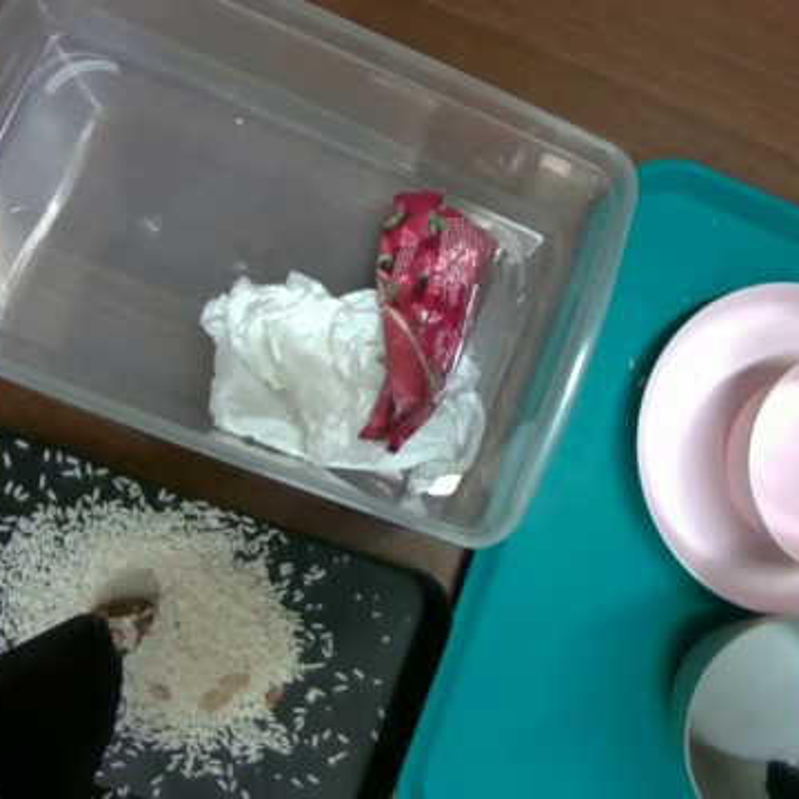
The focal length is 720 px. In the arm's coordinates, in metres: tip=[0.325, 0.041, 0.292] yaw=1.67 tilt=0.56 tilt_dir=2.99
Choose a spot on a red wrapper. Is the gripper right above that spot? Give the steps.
Red wrapper: at (436, 247)
Where the gripper would land: (380, 520)
Error right in the image ≈ 0.025 m
Error up in the image ≈ 0.133 m
Image right, in the arm's axes = (cos(yaw), sin(yaw)) = (cos(1.67), sin(1.67)) = (-0.099, 0.995)
Image up, in the arm's axes = (-sin(yaw), cos(yaw)) = (-0.995, -0.099)
Move = error right × image right + error up × image up = 0.025 × (-0.099, 0.995) + 0.133 × (-0.995, -0.099) = (-0.135, 0.012) m
Goal = tip + move = (0.325, 0.041) + (-0.135, 0.012) = (0.190, 0.053) m
Length of the move = √((-0.135)² + 0.012²) = 0.136 m
Lined up (within 0.02 m)? 0.136 ≥ 0.02, so no
